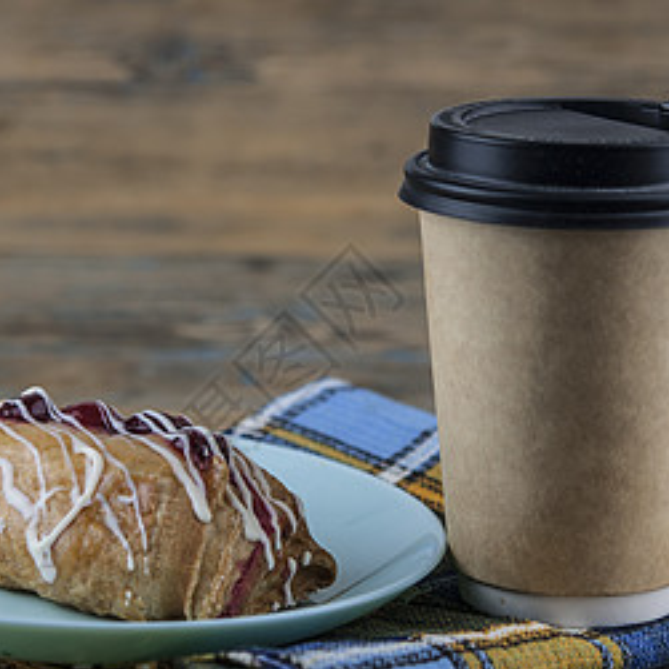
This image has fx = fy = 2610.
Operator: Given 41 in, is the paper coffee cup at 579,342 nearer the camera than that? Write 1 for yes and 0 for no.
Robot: 1
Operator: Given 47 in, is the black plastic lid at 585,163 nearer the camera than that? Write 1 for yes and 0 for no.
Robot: 1
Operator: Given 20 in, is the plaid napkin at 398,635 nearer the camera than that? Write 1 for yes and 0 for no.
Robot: 0
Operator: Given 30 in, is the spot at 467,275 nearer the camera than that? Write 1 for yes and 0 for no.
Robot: 1
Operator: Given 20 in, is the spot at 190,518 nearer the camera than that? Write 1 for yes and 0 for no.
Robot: 0
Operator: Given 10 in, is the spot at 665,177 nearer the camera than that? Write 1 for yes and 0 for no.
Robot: 0
